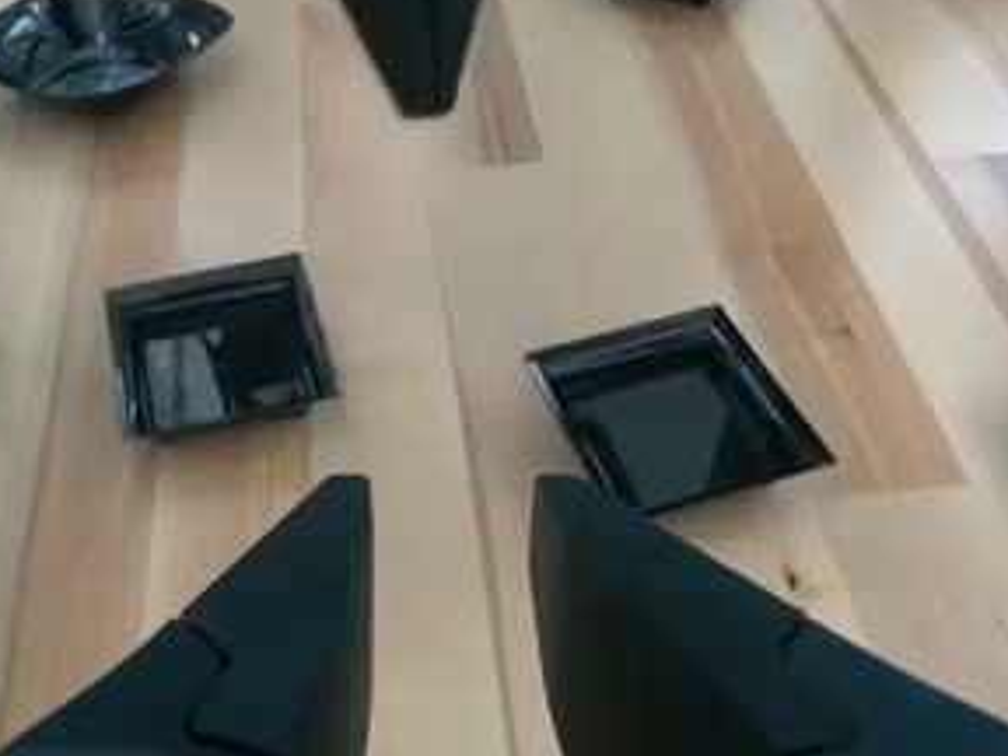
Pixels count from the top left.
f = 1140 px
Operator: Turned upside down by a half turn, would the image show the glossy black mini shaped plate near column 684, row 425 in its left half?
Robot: yes
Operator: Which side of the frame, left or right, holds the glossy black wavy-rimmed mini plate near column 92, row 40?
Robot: left
